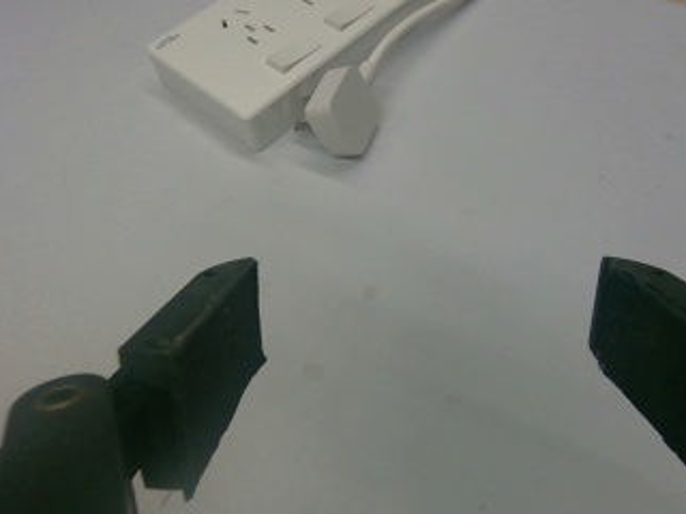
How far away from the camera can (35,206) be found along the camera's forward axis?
249 millimetres

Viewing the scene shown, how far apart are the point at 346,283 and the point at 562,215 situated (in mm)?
112

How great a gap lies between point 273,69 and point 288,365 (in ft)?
0.503

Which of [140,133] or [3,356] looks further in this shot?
[140,133]

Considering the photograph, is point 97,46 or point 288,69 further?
point 97,46

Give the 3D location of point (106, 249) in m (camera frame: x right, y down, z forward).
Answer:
(-0.113, -0.004, 0.233)

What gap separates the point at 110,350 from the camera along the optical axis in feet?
0.681

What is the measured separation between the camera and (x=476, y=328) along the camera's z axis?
19.8 cm

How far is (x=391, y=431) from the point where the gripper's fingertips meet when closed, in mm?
94

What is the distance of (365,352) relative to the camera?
0.198 metres

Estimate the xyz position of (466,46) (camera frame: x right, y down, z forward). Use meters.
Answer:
(0.077, -0.131, 0.282)

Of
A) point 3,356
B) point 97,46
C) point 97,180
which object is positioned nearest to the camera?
point 3,356

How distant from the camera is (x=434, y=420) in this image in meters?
0.182

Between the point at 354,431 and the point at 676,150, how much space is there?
220mm

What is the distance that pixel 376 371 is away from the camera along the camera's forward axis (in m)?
0.193

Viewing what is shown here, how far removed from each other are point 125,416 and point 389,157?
201 millimetres

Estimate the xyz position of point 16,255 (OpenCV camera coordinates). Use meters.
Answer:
(-0.155, 0.000, 0.236)

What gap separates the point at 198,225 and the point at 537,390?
17.3 centimetres

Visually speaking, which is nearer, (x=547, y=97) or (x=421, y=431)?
(x=421, y=431)

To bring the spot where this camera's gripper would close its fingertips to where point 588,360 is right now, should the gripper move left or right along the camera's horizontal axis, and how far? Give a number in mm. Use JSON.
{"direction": "right", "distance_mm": 84}

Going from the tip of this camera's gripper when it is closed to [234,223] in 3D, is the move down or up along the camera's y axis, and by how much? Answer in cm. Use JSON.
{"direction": "up", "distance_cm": 2.3}

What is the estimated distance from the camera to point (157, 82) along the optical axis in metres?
0.288

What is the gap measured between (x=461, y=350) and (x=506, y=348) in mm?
19

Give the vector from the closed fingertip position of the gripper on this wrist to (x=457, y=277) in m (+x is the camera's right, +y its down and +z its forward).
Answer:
(0.034, 0.003, 0.099)

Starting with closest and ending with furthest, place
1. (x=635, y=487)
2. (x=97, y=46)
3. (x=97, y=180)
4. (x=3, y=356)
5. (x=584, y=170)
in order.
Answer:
(x=635, y=487) < (x=3, y=356) < (x=584, y=170) < (x=97, y=180) < (x=97, y=46)

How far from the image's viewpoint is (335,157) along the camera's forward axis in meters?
0.249

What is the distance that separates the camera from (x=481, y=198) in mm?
229
